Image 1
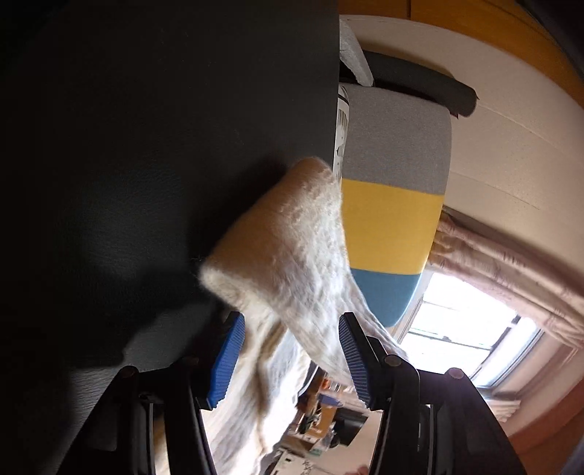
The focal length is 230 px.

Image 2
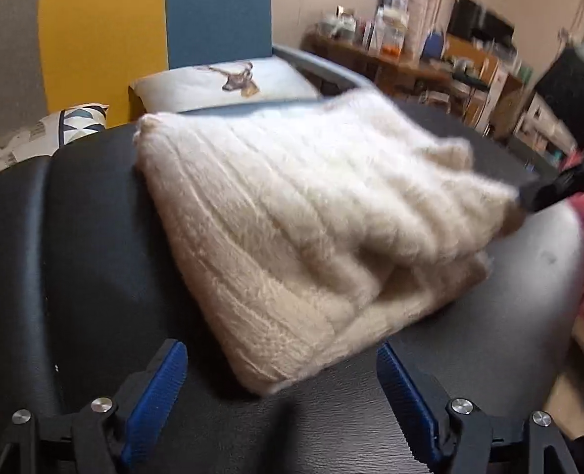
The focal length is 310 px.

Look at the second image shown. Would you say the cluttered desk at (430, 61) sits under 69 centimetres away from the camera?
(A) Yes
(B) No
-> B
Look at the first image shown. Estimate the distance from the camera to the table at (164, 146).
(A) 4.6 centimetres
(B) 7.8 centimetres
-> B
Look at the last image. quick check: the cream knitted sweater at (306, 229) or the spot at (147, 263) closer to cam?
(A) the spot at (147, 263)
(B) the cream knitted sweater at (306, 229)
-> B
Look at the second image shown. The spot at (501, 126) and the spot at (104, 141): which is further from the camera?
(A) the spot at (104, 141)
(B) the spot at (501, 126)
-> B
